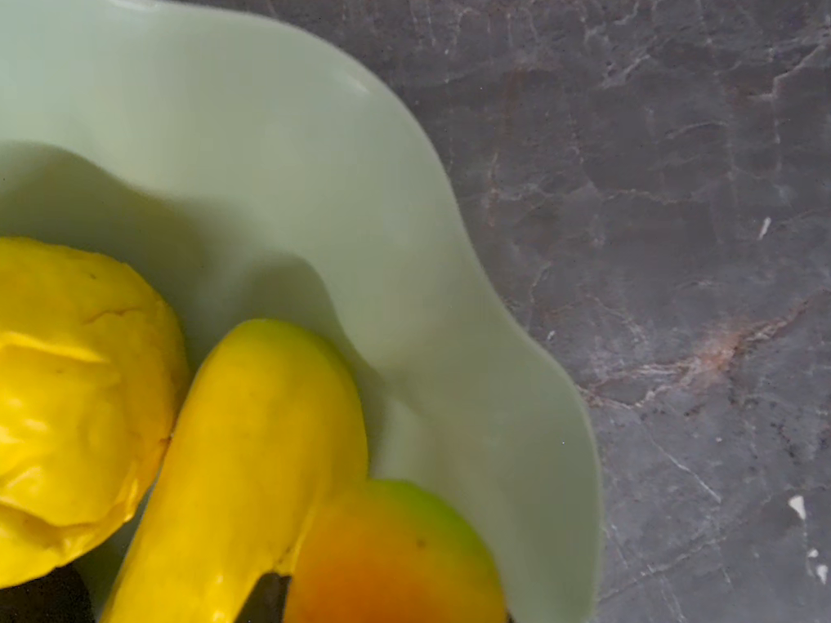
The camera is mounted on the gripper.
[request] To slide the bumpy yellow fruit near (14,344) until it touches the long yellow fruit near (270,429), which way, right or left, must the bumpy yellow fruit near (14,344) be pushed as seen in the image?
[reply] right
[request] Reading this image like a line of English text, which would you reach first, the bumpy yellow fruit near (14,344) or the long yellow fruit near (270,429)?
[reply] the bumpy yellow fruit
